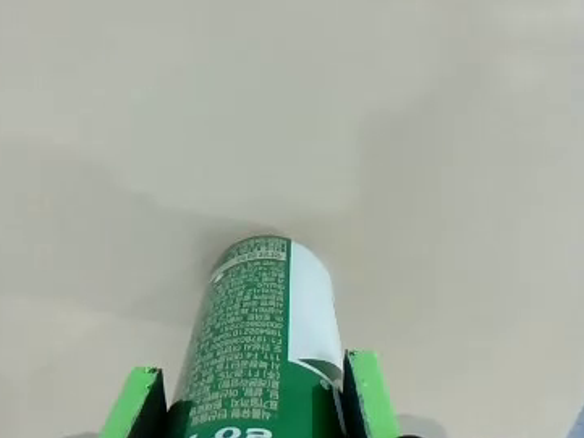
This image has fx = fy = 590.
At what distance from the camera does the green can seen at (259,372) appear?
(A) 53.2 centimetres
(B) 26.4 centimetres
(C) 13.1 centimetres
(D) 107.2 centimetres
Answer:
C
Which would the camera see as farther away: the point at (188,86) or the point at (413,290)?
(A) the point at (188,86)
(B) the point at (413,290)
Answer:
B
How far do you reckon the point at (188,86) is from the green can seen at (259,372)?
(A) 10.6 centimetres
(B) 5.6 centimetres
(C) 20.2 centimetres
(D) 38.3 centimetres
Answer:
A
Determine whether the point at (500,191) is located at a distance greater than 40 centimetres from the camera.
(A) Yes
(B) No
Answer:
B
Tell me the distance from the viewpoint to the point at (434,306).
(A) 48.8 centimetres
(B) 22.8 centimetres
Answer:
B
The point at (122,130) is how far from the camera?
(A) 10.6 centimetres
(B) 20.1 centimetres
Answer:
B
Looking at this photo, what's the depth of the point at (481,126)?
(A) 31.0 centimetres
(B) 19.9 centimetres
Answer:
B
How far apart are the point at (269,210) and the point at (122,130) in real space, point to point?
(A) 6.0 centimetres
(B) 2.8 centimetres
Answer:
A
